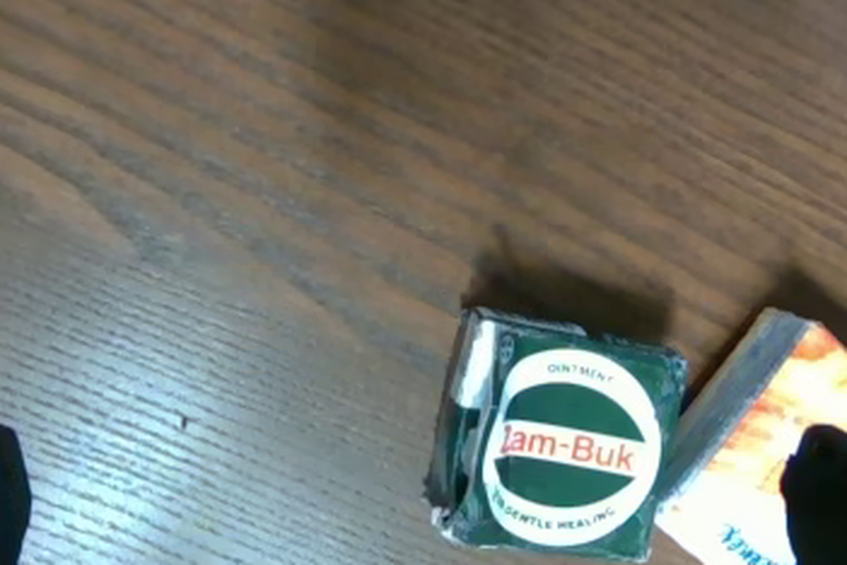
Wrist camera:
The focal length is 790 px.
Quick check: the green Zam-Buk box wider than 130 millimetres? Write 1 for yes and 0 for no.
0
